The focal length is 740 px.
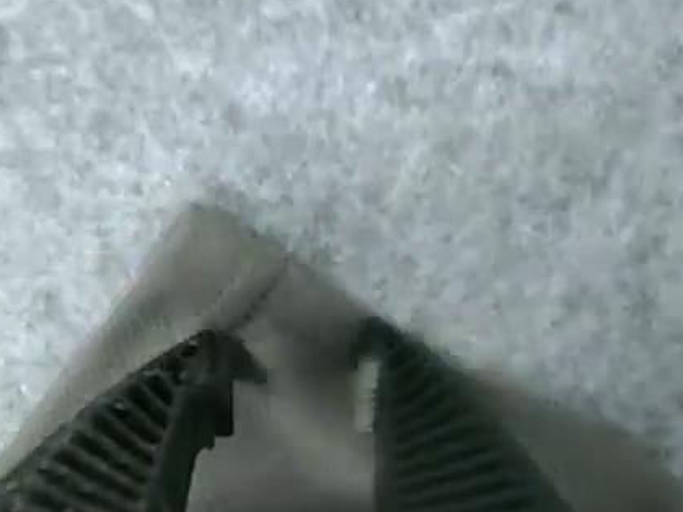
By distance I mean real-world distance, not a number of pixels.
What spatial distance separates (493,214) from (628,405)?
0.039 metres

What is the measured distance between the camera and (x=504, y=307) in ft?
0.392

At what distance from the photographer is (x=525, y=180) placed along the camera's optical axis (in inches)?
4.50

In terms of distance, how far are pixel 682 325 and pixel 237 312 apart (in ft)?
0.230

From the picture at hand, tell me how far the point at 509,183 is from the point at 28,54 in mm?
76

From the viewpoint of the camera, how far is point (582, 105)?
0.112 meters

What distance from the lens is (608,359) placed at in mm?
122

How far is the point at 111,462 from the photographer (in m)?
0.097

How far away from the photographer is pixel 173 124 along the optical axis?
11.3cm

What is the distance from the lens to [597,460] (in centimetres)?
12.4

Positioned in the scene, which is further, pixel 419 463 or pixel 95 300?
pixel 95 300

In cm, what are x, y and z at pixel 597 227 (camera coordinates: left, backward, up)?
(-3.9, -11.6, 0.4)

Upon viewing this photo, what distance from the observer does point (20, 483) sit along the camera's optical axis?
92 millimetres

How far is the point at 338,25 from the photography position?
0.357ft

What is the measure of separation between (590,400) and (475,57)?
0.058 metres

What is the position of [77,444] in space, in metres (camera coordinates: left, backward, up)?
(0.036, -0.099, -0.026)

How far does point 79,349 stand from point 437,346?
60mm

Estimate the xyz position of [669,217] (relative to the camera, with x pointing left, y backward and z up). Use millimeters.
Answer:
(-49, -116, 6)

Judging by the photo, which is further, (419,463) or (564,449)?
(564,449)

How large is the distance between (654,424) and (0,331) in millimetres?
109
